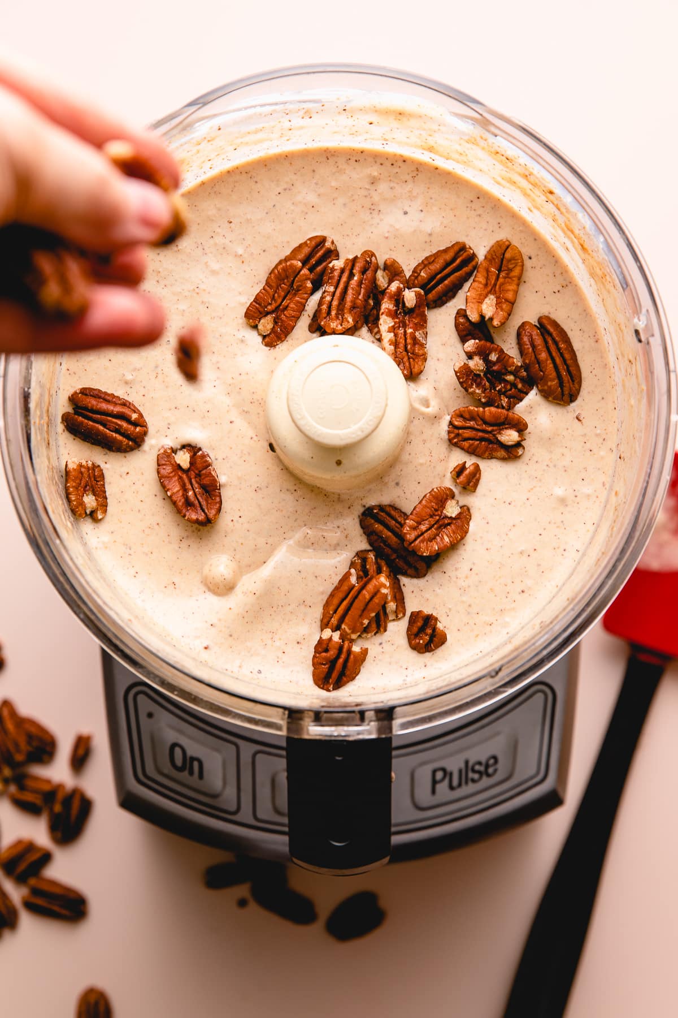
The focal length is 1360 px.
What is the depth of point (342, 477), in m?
0.500
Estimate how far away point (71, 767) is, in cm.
63.5
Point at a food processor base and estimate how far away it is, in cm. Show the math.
Position in the image: (425, 763)
Edge pixels: (116, 771), (563, 767)
Span in the image = √((563 - 116)² + (771 - 767)²) = 447 px
Physical span ≈ 18.5 cm
Distance from the camera = focal length × physical span / span in the image = 1360 × 18.5 / 447 = 56.3 cm
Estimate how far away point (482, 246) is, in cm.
52.1
